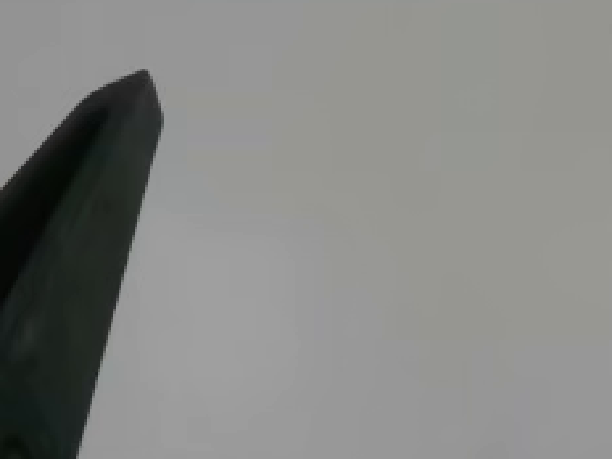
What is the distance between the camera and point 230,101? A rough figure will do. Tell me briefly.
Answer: Depth: 340 mm.
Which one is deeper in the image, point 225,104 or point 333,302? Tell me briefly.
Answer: Point 225,104 is further away.
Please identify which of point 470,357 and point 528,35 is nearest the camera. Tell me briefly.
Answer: That would be point 470,357.
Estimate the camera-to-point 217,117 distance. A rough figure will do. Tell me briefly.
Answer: The camera is 335 mm from point 217,117.
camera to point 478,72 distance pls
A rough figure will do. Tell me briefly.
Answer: The camera is 333 mm from point 478,72.
